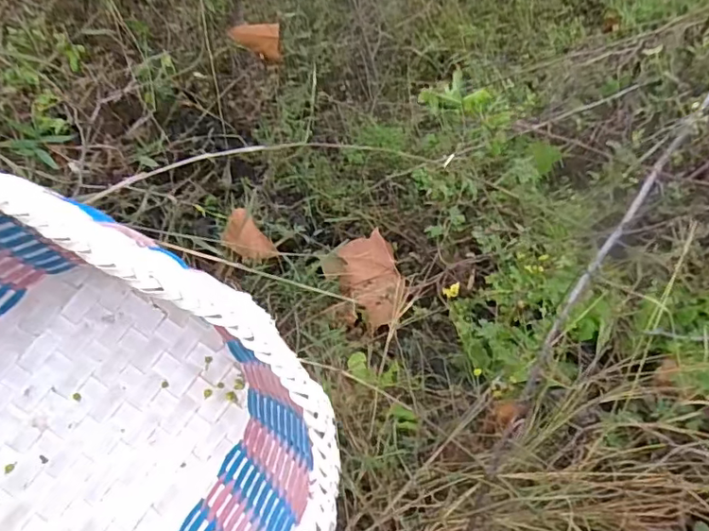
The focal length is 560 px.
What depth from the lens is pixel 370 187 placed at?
123.4cm

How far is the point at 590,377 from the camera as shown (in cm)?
59.7

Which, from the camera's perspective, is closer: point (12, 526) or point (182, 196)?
point (12, 526)

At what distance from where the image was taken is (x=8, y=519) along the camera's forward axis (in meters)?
0.351

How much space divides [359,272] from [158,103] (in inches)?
20.64

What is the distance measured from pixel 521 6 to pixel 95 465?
90.82 inches

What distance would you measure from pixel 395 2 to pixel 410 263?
919 millimetres

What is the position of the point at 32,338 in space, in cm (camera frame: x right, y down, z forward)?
(-21.3, 4.8, 36.7)

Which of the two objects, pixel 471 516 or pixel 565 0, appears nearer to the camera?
pixel 471 516

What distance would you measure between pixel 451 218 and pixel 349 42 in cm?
72.9

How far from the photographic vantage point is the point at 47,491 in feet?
1.172

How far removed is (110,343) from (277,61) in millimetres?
1093

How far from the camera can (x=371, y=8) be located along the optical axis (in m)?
1.536

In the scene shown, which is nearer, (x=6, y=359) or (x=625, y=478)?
(x=6, y=359)

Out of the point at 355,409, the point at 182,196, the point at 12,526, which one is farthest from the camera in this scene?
the point at 182,196

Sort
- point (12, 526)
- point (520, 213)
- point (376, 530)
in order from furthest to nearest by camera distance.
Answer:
point (520, 213)
point (376, 530)
point (12, 526)

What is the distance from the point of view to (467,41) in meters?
1.621

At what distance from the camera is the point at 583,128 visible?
101.4 centimetres

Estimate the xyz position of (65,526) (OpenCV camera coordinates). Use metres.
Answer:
(-0.183, 0.166, 0.352)

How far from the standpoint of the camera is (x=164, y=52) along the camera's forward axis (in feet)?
3.610

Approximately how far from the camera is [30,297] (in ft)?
1.171

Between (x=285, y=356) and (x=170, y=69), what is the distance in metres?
1.041

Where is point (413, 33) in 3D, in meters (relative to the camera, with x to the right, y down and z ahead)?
(0.174, -0.684, 1.636)
